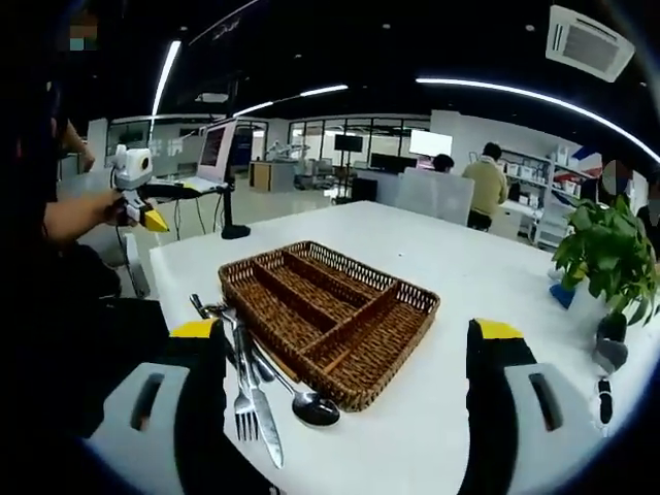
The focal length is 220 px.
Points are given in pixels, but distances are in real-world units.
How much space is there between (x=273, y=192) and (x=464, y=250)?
4836 mm

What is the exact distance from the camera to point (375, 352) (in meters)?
0.287

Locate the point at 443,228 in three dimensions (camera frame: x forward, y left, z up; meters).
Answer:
(0.935, -0.479, 0.010)

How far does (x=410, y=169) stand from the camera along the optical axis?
1269 mm

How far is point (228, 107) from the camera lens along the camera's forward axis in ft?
2.300

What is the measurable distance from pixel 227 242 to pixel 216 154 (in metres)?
0.376

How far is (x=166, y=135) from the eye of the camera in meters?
4.006

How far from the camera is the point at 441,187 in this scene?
3.796 feet

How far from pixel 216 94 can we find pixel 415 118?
4944 millimetres

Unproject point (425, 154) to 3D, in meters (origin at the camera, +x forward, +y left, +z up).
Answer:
(2.807, -1.203, 1.087)

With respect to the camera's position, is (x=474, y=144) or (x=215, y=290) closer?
(x=215, y=290)

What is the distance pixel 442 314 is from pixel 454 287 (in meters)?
0.124

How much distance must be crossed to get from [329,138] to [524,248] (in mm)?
5369

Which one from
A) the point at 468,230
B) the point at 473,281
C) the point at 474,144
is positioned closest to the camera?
the point at 473,281

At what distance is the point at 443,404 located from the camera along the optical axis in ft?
0.631

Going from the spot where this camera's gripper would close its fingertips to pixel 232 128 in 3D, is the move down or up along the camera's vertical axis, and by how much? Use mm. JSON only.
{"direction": "up", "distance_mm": 417}

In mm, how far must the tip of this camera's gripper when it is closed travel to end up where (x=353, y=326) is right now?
205

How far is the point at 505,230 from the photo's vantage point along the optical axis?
2241mm

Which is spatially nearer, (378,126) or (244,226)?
(244,226)

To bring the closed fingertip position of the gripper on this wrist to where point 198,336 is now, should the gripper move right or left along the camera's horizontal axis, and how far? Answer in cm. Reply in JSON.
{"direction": "left", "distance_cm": 7.6}

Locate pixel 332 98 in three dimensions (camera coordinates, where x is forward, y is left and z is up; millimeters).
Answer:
(5046, 214, 3512)

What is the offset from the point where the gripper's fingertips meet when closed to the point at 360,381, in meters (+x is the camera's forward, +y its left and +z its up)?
(0.110, -0.015, -0.144)

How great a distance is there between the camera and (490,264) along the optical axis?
60.1cm

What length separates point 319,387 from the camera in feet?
0.694

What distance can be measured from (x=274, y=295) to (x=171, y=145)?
20.389 feet

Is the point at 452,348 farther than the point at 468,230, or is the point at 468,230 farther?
the point at 468,230

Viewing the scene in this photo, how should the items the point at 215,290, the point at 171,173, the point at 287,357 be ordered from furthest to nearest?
the point at 171,173 → the point at 215,290 → the point at 287,357
